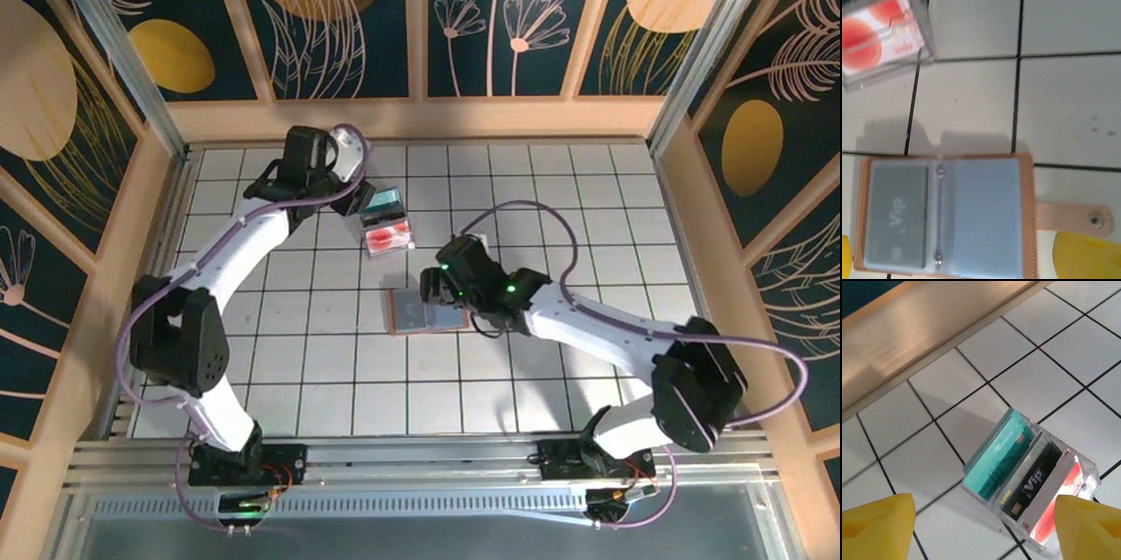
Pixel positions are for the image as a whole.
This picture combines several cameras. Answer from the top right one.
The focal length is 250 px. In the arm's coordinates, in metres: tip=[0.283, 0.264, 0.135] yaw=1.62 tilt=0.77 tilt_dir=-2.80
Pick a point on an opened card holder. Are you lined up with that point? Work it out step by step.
Opened card holder: pixel (986, 216)
Spot straight below the gripper: (989, 234)
Gap right in the picture ~ 0.000 m
Gap up in the picture ~ 0.013 m
Picture right, in the arm's axes = (cos(yaw), sin(yaw)) = (cos(1.62), sin(1.62)) = (-0.049, 0.999)
Picture up, in the arm's axes = (-sin(yaw), cos(yaw)) = (-0.999, -0.049)
Move = gap right * picture right + gap up * picture up = 0.000 * (-0.049, 0.999) + 0.013 * (-0.999, -0.049) = (-0.013, -0.001) m
Goal = tip + move = (0.283, 0.264) + (-0.013, -0.001) = (0.270, 0.263) m
Length of the move = sqrt((-0.013)**2 + (-0.001)**2) = 0.013 m
Lined up (within 0.02 m)? 0.013 < 0.02, so yes
